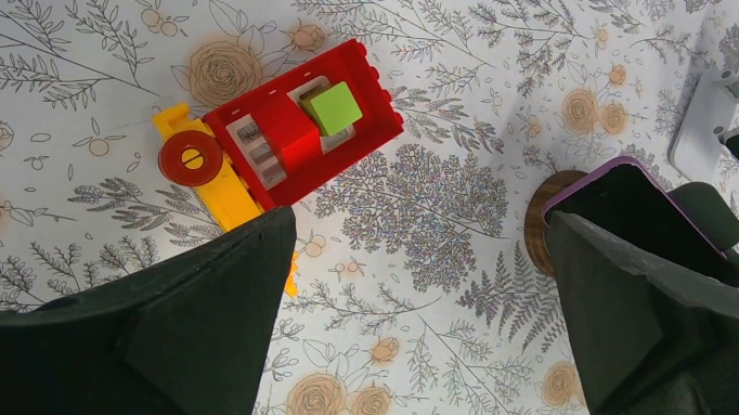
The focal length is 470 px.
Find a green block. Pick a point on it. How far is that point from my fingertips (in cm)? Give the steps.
Where the fingertips would meet: pixel (421, 224), depth ≈ 14.9 cm
Green block: pixel (332, 108), depth ≈ 27.6 cm
Ahead = object depth - fingertip depth = 27.6 - 14.9 = 12.7 cm
Right of the fingertips ≈ -5.4 cm
Down from the fingertips ≈ -5.2 cm
Straight-line distance = √(ahead² + right² + down²) = √(12.7² + (-5.4)² + (-5.2)²) = 14.7 cm
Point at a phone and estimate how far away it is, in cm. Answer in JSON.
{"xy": [619, 198], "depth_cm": 29.6}
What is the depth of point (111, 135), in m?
0.253
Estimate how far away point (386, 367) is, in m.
0.332
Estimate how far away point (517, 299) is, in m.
0.380
